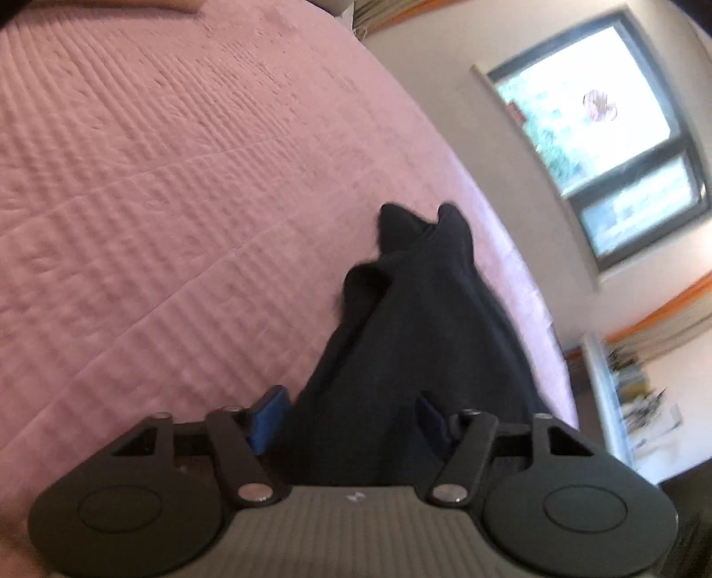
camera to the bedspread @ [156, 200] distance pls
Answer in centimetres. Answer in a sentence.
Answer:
The camera depth at the bedspread @ [156, 200] is 13 centimetres.
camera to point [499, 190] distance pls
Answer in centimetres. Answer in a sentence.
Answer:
The camera depth at point [499, 190] is 177 centimetres.
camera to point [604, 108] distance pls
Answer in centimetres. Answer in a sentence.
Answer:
The camera depth at point [604, 108] is 133 centimetres.
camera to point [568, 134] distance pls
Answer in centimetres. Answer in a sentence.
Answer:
The camera depth at point [568, 134] is 153 centimetres.
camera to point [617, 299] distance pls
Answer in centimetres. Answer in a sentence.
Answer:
The camera depth at point [617, 299] is 184 centimetres.
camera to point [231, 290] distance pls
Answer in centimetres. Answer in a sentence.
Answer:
The camera depth at point [231, 290] is 14 centimetres.
